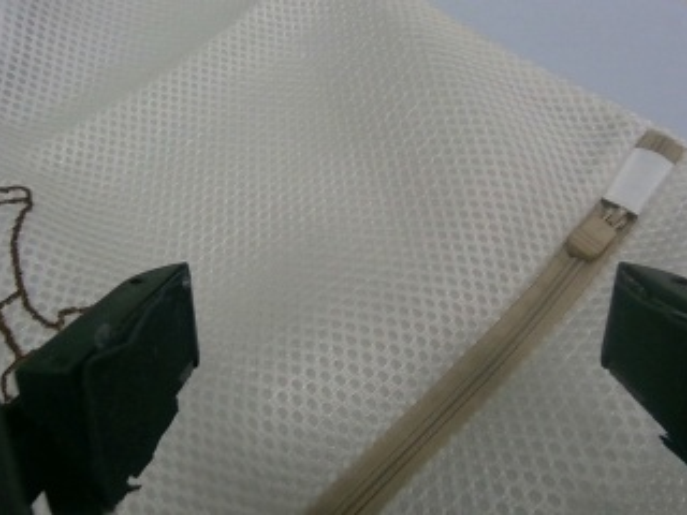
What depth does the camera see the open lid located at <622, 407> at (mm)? I don't see any open lid in this image.
From this vantage point, how far off is pixel <129, 131> (mm)? 183 mm
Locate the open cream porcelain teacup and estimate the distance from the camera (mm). I can't spot any open cream porcelain teacup.
I'm wondering how far the beige zipper located at <507, 344> is from pixel <445, 337>. I need it in mm. 18 mm
What's the distance from my viewpoint to pixel <408, 80> (mm)? 181 mm
